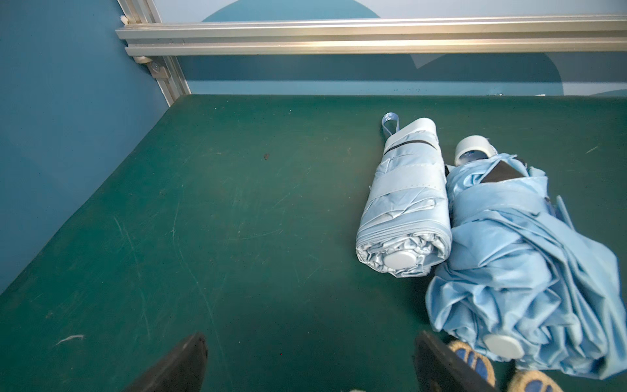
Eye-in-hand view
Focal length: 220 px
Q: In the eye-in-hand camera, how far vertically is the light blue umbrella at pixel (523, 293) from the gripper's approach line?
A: Up by 0.8 cm.
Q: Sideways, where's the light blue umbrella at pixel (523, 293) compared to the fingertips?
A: Right by 10.4 cm.
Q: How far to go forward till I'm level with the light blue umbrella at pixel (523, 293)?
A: 1.6 cm.
